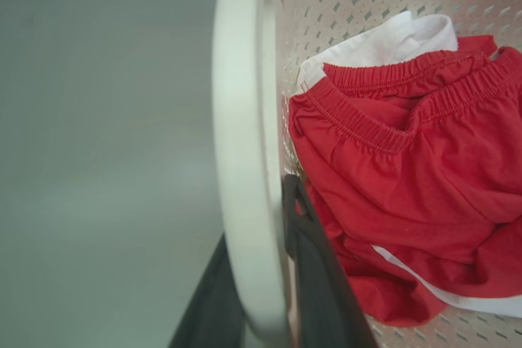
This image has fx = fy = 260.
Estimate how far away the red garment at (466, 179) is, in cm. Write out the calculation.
Physical size ≈ 15.5 cm
Endpoints: (448, 51), (485, 310)
Apparent size = √((485 - 448)² + (310 - 51)²) = 262 px
Distance from the camera = focal length · physical size / apparent size = 260 · 15.5 / 262 = 15.4 cm
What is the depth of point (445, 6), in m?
0.165
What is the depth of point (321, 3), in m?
0.147
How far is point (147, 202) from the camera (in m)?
0.336
